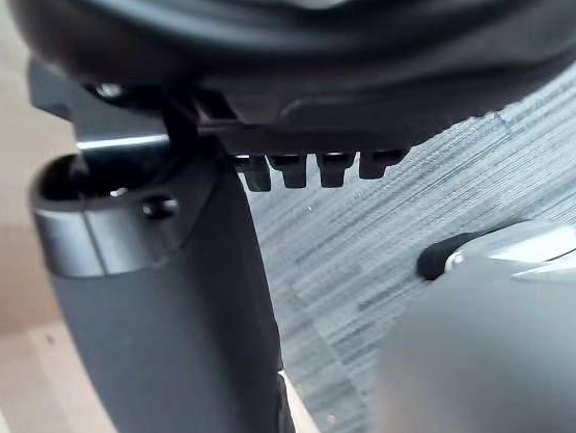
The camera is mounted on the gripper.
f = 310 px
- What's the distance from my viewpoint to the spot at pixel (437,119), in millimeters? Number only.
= 61
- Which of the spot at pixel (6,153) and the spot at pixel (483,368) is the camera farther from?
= spot at pixel (6,153)
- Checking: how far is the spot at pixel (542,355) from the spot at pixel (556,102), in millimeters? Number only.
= 523
